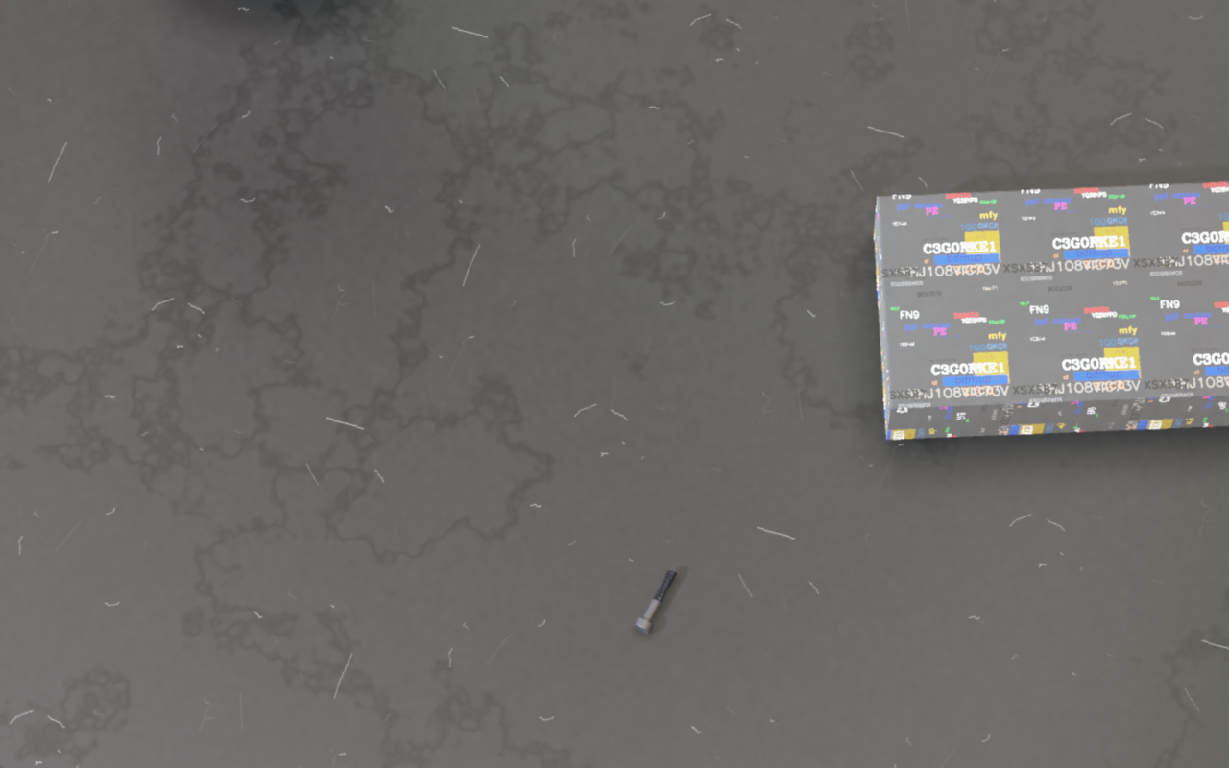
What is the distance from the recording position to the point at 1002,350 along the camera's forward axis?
1.362m

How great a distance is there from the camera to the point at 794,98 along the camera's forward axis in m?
1.444

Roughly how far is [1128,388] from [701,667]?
0.199 meters

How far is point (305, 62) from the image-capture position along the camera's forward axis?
1.457m

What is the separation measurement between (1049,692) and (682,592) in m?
0.149

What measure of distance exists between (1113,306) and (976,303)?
0.175 ft

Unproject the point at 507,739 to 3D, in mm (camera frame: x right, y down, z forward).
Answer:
(-42, 139, 1356)

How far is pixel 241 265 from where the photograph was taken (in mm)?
1427

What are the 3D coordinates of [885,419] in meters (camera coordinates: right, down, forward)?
(0.108, 0.014, 1.390)

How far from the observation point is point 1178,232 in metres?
1.377

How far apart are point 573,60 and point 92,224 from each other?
211 millimetres

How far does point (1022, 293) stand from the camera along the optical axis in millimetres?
1370

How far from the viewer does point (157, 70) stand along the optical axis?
1.458 meters

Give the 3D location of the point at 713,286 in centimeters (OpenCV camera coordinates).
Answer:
(4.0, -4.0, 141.7)

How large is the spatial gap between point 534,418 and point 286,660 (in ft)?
0.457

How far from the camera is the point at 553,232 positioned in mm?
1428

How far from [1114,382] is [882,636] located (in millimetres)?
134

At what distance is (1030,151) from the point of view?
1.433 metres
